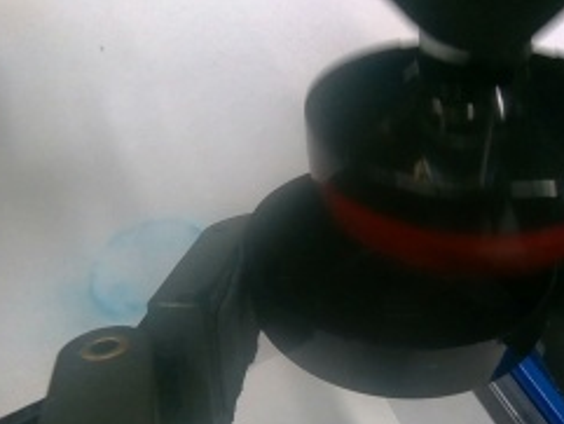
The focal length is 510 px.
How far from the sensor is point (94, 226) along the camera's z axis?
0.206 metres

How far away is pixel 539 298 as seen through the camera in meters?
0.079

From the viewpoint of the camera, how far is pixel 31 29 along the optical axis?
298 millimetres

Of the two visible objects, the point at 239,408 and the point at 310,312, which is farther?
the point at 239,408

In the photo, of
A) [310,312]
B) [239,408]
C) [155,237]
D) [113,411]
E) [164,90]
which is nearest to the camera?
[113,411]

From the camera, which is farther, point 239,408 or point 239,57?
point 239,57

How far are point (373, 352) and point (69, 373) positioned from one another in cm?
4.0

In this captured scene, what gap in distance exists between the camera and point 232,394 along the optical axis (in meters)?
0.078

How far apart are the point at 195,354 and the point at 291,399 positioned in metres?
0.093

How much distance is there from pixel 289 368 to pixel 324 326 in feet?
0.295

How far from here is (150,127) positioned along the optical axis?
242 millimetres

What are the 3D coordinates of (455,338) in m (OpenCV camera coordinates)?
(0.026, 0.019, 0.073)

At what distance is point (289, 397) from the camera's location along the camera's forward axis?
0.155m

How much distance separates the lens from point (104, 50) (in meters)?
0.284

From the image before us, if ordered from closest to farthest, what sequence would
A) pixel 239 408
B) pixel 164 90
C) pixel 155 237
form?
pixel 239 408 → pixel 155 237 → pixel 164 90

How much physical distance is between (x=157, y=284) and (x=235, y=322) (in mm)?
111

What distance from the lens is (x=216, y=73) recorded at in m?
0.268

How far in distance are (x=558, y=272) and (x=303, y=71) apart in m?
0.205

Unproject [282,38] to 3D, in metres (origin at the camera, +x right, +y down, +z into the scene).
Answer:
(0.001, -0.095, 0.288)

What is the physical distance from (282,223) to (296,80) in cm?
18.0

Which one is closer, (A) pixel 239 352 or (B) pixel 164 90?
(A) pixel 239 352

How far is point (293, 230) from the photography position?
95 mm

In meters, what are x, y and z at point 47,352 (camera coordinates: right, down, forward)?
(-0.074, 0.045, 0.171)
